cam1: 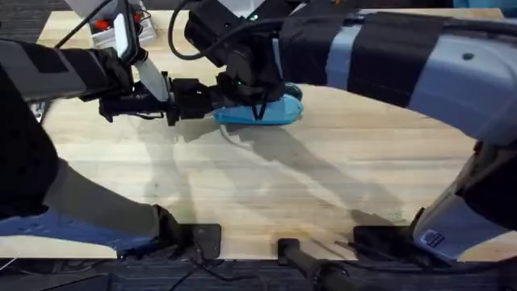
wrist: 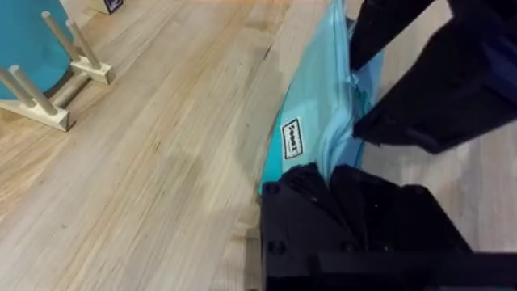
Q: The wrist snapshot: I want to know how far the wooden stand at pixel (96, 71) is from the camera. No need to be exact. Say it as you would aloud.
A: thirty-one centimetres
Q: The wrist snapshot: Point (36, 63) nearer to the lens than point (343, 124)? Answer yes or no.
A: no
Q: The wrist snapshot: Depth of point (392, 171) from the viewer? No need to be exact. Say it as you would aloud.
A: twenty-eight centimetres
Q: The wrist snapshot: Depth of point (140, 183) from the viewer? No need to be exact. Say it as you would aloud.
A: twenty-six centimetres
